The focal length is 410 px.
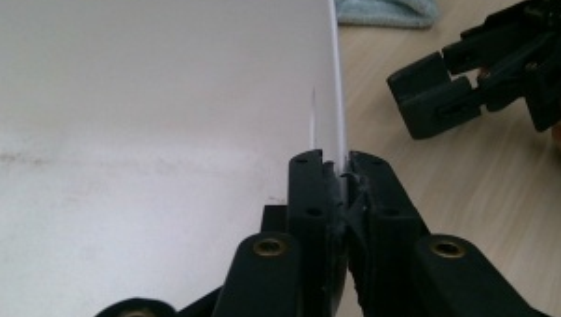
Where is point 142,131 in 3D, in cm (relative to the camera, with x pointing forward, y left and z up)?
(25.1, 8.4, 1.6)

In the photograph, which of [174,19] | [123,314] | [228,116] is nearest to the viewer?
[123,314]

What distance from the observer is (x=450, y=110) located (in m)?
0.213

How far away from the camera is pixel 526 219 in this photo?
0.258 metres

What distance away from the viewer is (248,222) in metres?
0.245

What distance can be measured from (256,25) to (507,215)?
0.203m

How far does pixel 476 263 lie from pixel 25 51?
23.6 centimetres

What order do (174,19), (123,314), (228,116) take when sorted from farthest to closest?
(228,116) > (174,19) > (123,314)

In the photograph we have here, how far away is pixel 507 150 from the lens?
0.292 meters

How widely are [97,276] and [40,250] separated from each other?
3.7cm

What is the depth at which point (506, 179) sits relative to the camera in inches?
10.89

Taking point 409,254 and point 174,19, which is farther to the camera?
point 174,19

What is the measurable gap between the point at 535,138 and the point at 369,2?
18.6 centimetres

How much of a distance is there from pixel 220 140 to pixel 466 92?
142 millimetres

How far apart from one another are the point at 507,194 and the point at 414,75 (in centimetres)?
10.4

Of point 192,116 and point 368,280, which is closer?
point 368,280

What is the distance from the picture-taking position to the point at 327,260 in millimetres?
81

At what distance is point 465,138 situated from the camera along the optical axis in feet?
0.978

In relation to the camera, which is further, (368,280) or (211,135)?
(211,135)

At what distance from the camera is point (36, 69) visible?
22.5 centimetres

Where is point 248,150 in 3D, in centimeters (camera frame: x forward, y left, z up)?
(24.7, 1.9, 0.5)

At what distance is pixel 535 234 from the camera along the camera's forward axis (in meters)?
0.252

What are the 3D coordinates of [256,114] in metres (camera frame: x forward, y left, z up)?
(0.230, 0.013, 0.025)
